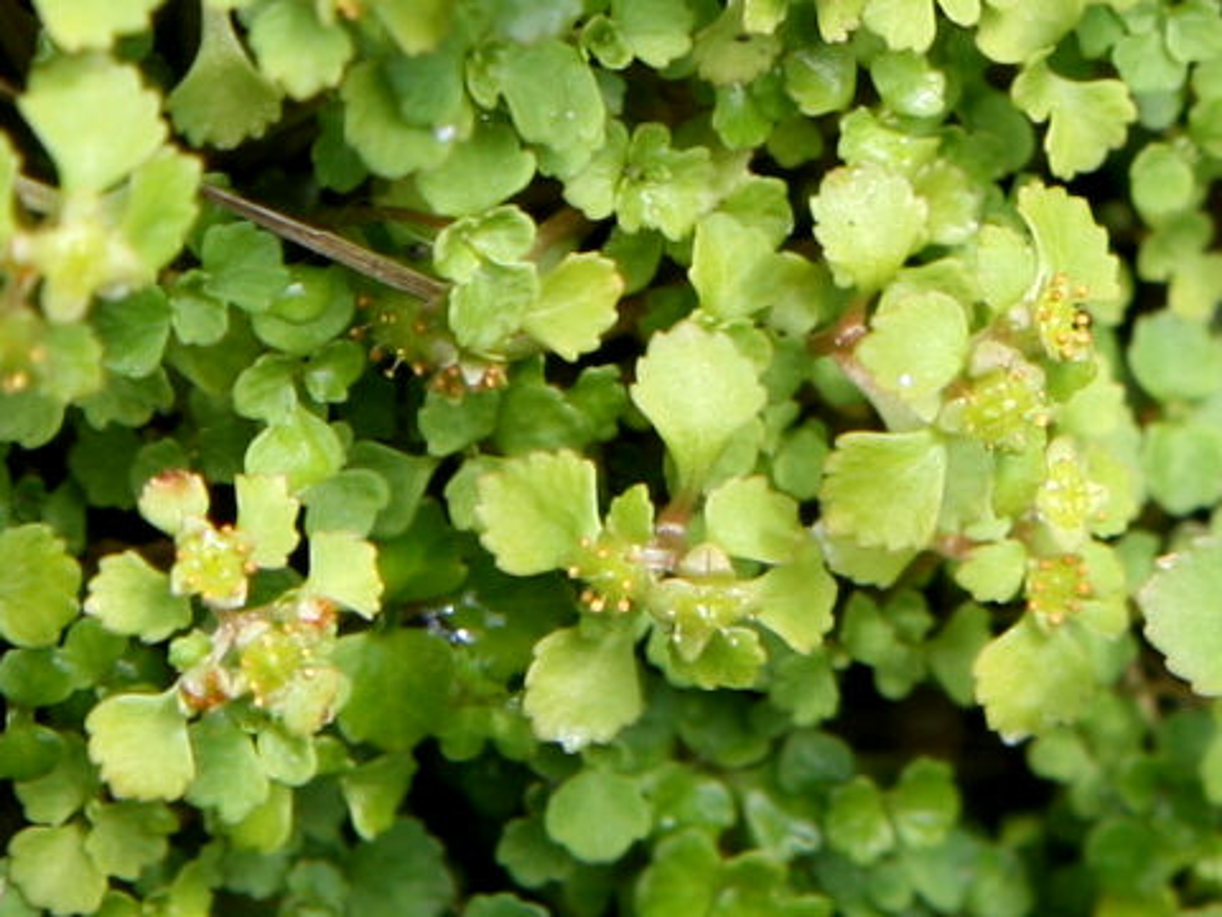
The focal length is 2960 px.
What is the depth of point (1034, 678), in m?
0.188
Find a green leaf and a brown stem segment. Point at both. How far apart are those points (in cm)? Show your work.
Green leaf: pixel (696, 396), depth ~ 17.8 cm
Brown stem segment: pixel (332, 245), depth ~ 17.7 cm
Offset across the image ~ 2.4 cm
Depth offset = 17.8 - 17.7 = 0.1 cm
Straight-line distance = sqrt(offset across the image**2 + depth offset**2) = sqrt(2.4**2 + 0.1**2) = 2.4 cm
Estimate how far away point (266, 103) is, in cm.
17.4
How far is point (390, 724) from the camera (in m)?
0.184
